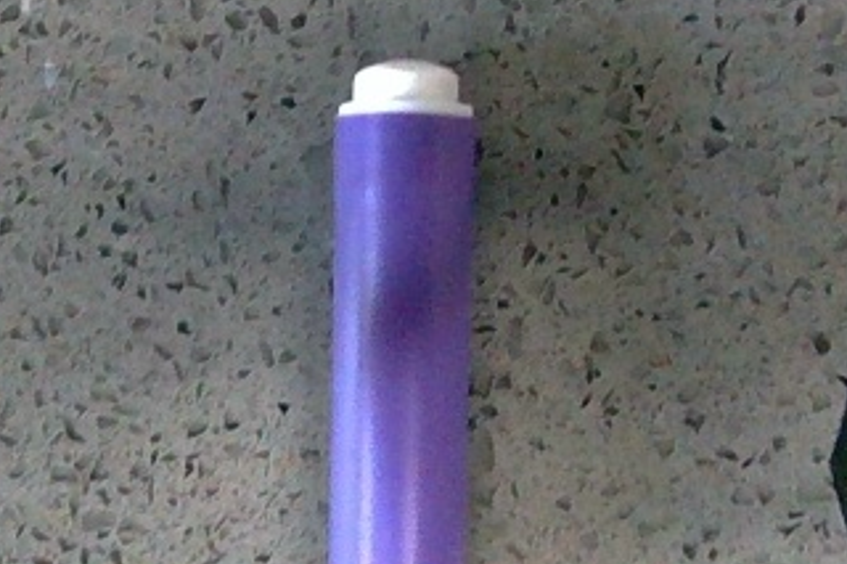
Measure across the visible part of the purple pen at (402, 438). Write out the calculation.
Physical span ~ 1.5 cm
Endpoints: (332, 437), (467, 440)
Span in the image = sqrt((467 - 332)**2 + (440 - 437)**2) = 135 px
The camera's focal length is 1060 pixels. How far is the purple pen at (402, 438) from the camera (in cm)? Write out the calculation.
Depth = focal length * physical span / span in the image = 1060 * 1.5 / 135 = 11.8 cm
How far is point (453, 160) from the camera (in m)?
0.118
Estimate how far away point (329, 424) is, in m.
0.126
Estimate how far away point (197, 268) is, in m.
0.128
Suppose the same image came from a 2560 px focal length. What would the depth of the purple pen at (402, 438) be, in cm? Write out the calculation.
Depth = focal length * physical span / span in the image = 2560 * 1.5 / 135 = 28.4 cm
